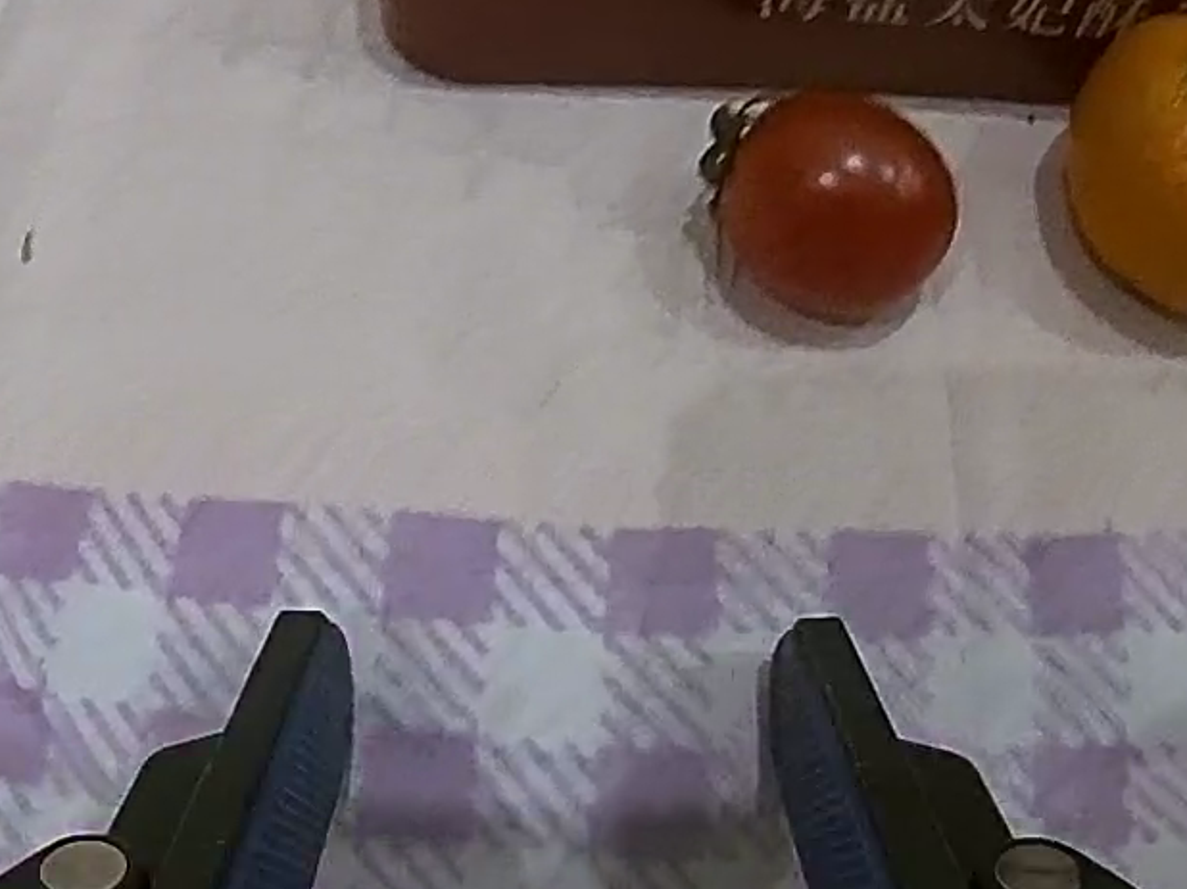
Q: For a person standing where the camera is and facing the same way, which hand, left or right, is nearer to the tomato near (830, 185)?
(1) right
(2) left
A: 1
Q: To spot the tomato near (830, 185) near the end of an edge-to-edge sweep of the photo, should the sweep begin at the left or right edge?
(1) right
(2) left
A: 2
